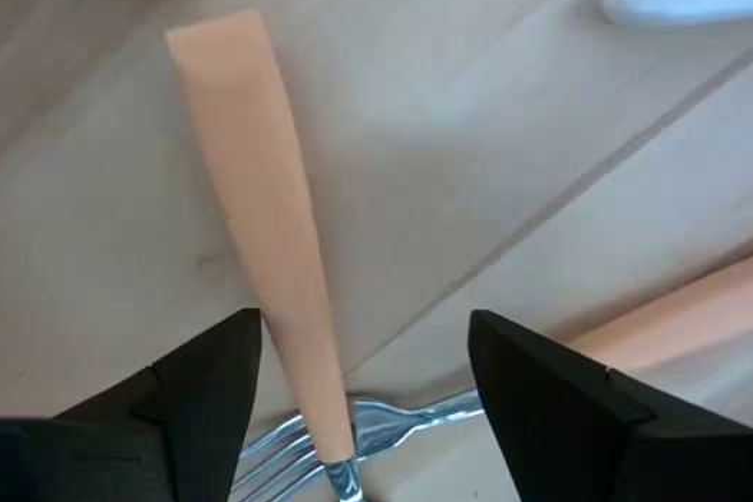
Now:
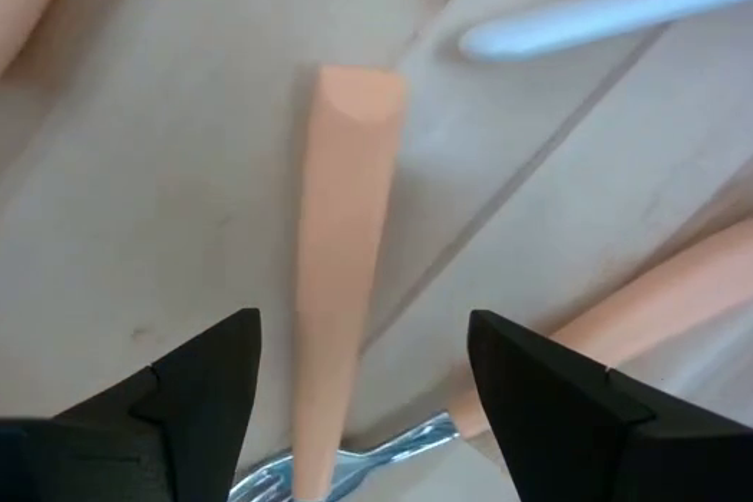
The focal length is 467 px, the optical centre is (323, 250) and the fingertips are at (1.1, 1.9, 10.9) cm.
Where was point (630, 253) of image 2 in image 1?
[706, 250]
